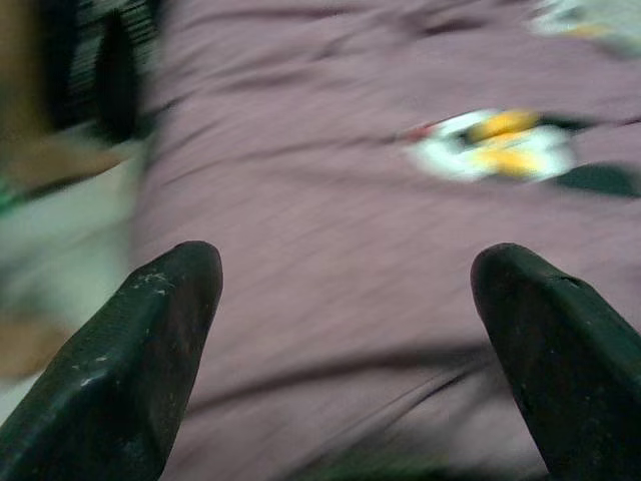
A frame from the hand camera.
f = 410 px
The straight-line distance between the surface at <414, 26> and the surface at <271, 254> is 14.2 in.
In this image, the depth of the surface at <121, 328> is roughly 2.4 in.
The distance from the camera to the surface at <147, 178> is 10.4 in.
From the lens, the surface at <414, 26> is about 17.2 in away.
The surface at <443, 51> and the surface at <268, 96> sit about 7.5 in from each other.
